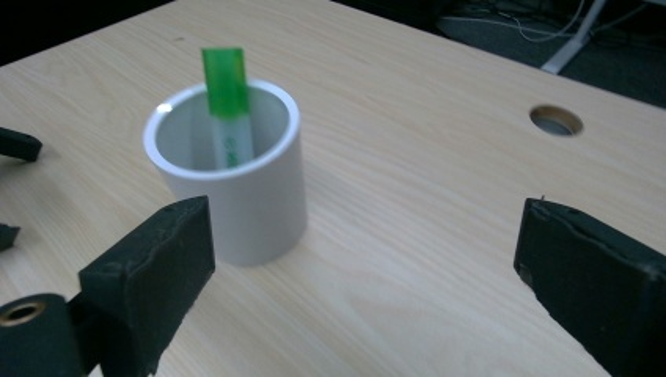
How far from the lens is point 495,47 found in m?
1.67

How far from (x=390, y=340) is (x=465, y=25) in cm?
199.2

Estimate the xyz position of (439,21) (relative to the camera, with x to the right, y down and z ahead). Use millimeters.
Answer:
(579, -907, 1845)

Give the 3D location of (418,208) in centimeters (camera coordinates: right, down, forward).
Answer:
(6.8, 1.6, 27.1)

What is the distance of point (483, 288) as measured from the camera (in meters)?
0.23

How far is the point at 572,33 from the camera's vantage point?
175.5cm

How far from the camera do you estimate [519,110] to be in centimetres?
35.1

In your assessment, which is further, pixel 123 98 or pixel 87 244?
pixel 123 98

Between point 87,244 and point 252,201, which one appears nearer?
point 252,201

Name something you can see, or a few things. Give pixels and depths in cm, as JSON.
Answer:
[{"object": "marker", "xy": [225, 110], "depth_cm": 21.0}, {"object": "upright cup", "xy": [250, 204], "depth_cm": 18.6}]

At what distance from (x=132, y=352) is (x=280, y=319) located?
16.7 centimetres

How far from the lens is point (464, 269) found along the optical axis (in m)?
0.24

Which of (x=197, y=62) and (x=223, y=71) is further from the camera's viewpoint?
(x=197, y=62)

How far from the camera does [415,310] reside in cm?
21.9

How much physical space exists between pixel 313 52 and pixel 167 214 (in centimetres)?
39.1

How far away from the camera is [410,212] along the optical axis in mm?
268

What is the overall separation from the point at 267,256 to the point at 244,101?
0.10m

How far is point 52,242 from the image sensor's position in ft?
0.83
